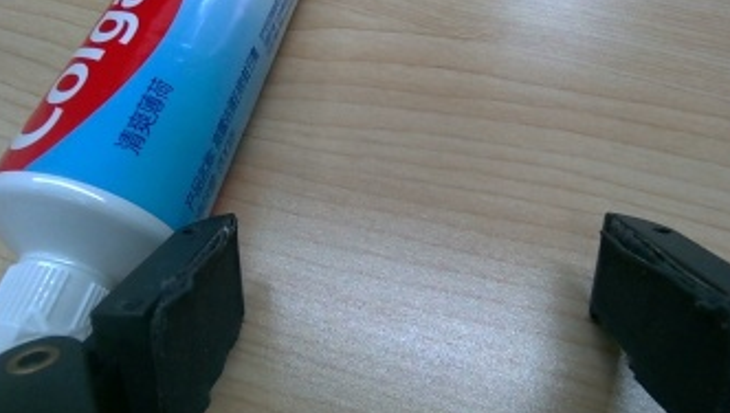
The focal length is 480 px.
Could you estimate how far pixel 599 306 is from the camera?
0.09 m

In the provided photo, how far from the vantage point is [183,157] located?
94 mm

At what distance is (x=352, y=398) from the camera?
97 mm

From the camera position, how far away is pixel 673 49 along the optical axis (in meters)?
0.14

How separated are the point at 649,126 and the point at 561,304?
0.197 ft

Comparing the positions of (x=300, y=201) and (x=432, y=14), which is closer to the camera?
(x=300, y=201)

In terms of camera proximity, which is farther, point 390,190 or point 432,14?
point 432,14

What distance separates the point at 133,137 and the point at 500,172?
0.277ft

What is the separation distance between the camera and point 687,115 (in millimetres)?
130

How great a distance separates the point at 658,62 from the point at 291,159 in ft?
0.37

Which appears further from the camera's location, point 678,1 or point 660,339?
point 678,1

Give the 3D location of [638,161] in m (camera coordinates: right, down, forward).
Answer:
(0.072, -0.012, 0.123)

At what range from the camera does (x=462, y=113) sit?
0.433 feet

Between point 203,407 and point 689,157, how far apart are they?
0.423ft

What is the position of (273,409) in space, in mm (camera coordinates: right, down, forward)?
(-19, 41, 97)

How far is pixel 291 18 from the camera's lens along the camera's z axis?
0.15 m

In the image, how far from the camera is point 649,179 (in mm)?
121

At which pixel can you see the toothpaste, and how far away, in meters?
(163, 71), 0.096 meters
